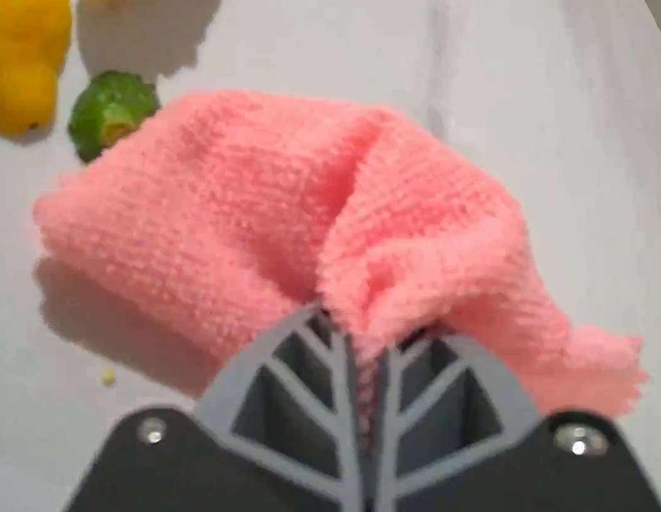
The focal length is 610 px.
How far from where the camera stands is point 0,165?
100 mm

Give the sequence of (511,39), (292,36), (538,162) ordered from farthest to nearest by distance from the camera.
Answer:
1. (511,39)
2. (538,162)
3. (292,36)

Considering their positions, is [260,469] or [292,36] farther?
[292,36]

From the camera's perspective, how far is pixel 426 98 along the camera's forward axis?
20.3 centimetres

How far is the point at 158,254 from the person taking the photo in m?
0.107

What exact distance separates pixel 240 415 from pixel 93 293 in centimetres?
4.0

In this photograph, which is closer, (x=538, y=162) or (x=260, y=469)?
(x=260, y=469)

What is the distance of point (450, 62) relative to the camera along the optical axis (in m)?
0.225

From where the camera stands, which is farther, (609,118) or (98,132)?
(609,118)

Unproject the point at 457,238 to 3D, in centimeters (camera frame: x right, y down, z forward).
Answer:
(2.2, -0.2, 10.5)

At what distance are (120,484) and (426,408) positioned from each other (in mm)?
39

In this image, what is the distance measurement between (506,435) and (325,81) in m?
0.116

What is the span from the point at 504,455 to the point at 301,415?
2.7cm

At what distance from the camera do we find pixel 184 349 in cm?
11.6

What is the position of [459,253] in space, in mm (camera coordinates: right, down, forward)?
(21, 0, 102)

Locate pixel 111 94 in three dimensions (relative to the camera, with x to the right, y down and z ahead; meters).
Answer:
(-0.041, -0.029, 0.110)

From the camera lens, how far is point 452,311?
0.340 ft

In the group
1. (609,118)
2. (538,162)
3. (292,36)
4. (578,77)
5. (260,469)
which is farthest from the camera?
(609,118)

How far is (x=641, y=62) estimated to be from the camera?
47.5 cm

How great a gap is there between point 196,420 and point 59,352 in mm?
34

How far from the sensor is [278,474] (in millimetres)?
73

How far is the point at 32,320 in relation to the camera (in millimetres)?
99
